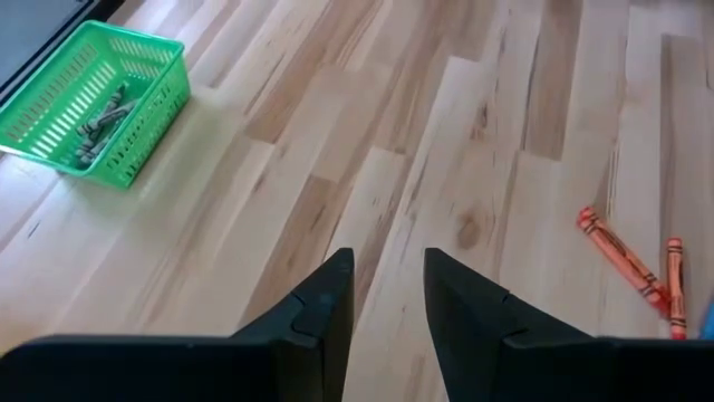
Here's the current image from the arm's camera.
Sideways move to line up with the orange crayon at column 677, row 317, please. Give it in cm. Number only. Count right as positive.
23.2

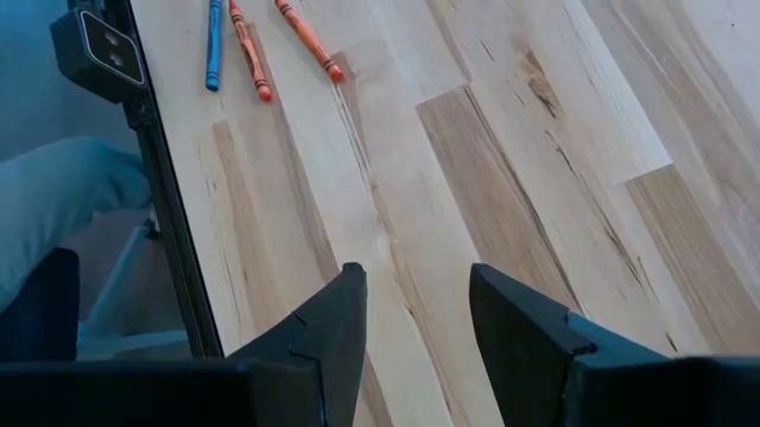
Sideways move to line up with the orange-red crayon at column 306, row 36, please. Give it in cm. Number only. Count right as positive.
-7.1

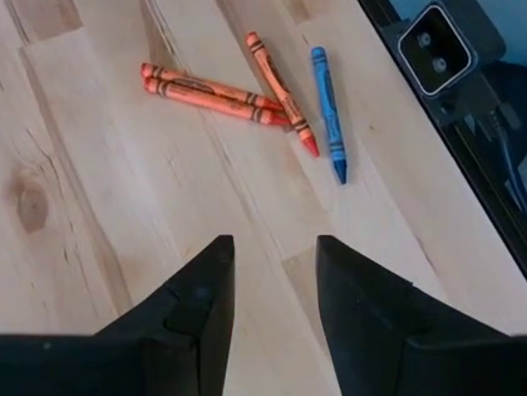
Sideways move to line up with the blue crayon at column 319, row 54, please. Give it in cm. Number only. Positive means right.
4.0

